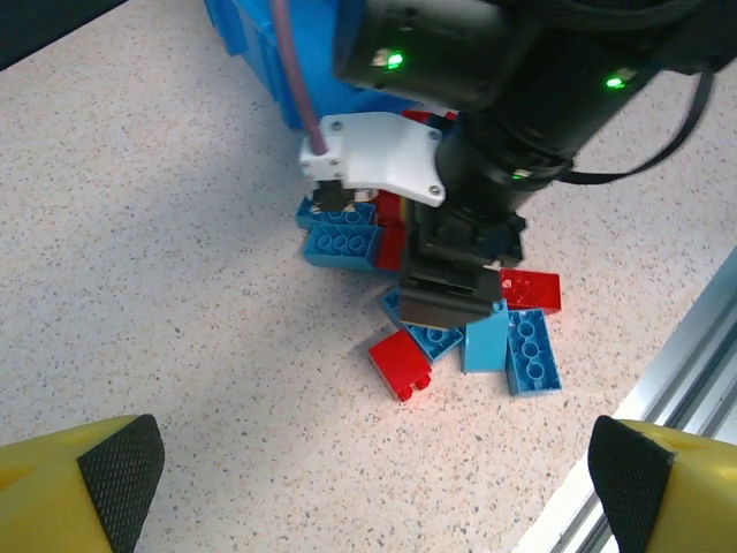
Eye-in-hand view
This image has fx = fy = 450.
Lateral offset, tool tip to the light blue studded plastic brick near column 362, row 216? left by 1.3 cm
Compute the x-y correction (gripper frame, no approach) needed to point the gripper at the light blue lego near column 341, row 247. left by 2.8 cm; down by 7.3 cm
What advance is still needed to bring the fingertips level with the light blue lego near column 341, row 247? ~27.0 cm
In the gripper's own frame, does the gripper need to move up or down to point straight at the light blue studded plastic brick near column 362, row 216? down
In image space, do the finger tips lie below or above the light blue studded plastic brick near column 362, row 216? below
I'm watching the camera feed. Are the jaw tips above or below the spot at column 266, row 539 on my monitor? above
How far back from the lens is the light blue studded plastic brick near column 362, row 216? ~39.6 cm
